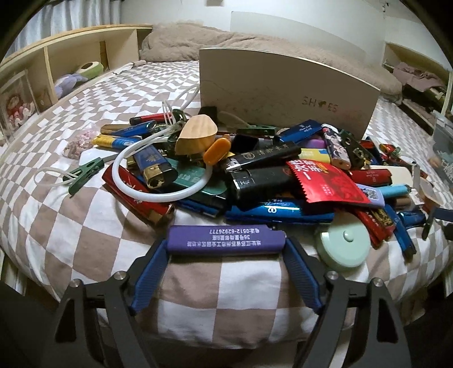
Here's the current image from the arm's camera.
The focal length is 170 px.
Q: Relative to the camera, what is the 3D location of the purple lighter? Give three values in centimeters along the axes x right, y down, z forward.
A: (0.1, 2.7, 10.8)
